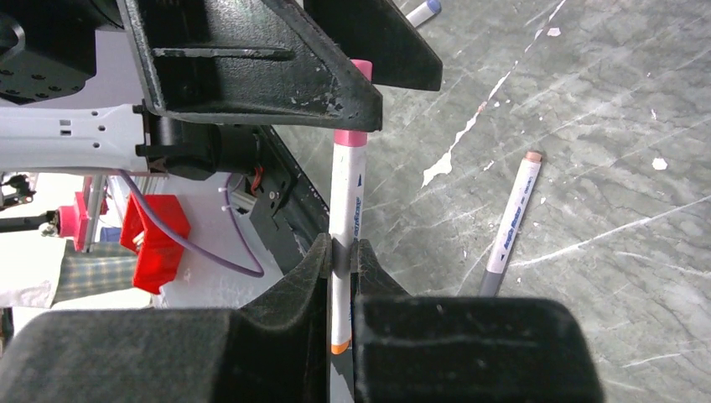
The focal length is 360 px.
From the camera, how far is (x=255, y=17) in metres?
0.12

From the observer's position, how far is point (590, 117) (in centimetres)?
23.8

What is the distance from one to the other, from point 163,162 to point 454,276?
32.6 centimetres

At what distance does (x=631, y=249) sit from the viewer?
0.731 feet

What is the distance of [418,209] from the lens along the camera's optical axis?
0.33 m

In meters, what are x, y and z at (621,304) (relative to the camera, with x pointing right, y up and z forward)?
(0.163, -0.065, 0.226)

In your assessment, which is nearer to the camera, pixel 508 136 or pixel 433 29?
pixel 508 136

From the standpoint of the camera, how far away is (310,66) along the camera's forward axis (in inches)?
4.70

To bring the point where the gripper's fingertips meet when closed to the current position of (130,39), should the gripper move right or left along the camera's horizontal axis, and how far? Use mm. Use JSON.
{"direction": "left", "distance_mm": 75}

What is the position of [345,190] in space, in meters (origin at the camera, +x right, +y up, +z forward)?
(-0.006, 0.004, 0.135)

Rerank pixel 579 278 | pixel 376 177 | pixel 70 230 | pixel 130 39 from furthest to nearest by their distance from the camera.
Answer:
pixel 70 230, pixel 376 177, pixel 579 278, pixel 130 39

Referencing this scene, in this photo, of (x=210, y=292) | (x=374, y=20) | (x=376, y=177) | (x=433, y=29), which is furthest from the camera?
(x=210, y=292)

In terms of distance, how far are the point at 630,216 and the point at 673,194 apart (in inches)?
0.97

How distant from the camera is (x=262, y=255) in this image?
0.51 metres

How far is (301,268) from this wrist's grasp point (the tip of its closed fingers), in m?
0.04

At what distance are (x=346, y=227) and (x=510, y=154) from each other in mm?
185

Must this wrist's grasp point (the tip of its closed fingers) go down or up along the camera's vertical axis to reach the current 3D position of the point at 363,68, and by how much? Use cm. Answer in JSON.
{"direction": "up", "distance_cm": 6.5}

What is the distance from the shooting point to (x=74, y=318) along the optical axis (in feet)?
0.11

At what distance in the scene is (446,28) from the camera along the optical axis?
12.31 inches

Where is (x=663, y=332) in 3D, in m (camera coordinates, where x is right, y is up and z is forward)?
(0.178, -0.078, 0.212)

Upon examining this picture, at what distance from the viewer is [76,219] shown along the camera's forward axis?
1.22m

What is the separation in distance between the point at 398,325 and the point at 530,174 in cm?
25.4

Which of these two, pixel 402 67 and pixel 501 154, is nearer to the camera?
pixel 402 67

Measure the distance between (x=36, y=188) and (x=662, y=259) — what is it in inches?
62.38

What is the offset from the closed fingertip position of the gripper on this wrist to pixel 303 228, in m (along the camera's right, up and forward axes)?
(-0.065, -0.017, 0.294)

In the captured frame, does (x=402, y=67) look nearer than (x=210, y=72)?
No

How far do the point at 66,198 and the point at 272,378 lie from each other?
158.6 cm
